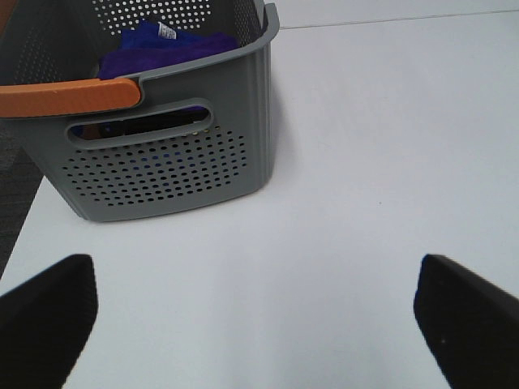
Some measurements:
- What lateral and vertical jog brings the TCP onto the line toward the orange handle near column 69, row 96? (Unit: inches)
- Left: 5.3 inches and up: 0.9 inches
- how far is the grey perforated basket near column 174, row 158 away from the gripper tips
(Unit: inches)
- 10.6 inches
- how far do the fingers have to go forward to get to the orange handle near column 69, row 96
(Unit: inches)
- 7.6 inches
